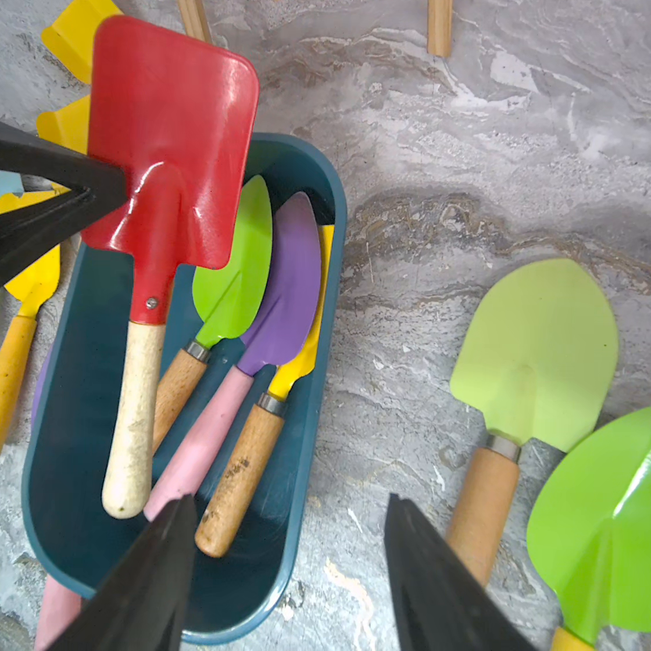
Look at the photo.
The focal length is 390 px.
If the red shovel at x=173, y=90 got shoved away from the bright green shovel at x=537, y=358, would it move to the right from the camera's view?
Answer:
no
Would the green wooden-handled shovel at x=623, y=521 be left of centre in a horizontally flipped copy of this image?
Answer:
yes
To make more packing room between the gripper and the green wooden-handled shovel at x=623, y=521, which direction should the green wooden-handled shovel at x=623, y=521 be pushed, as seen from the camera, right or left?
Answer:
right
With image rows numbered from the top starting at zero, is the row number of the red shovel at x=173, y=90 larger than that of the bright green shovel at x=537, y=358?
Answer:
no
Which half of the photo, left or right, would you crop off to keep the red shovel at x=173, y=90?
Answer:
right
